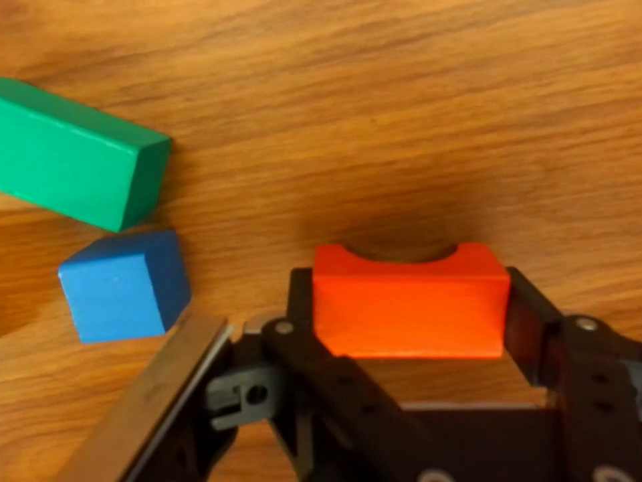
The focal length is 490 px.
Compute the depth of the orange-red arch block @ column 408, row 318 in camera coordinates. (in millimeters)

About 151 millimeters

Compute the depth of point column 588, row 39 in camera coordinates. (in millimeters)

About 156 millimeters

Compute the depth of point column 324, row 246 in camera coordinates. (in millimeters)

About 175 millimeters

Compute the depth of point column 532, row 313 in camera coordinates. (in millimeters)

About 132 millimeters

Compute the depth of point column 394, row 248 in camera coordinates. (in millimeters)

About 183 millimeters

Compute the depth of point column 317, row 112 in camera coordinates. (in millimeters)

About 169 millimeters

